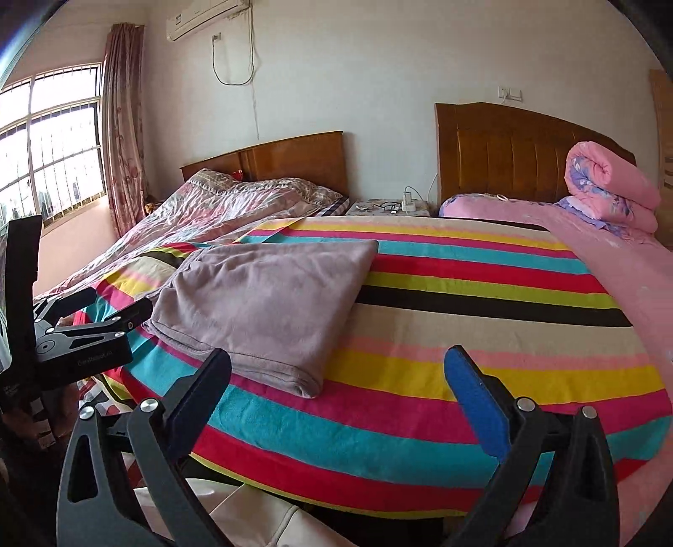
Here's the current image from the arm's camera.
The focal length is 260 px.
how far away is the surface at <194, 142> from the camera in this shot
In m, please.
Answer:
1.810
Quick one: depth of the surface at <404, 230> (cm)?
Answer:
56.6
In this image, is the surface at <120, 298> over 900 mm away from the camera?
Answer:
no
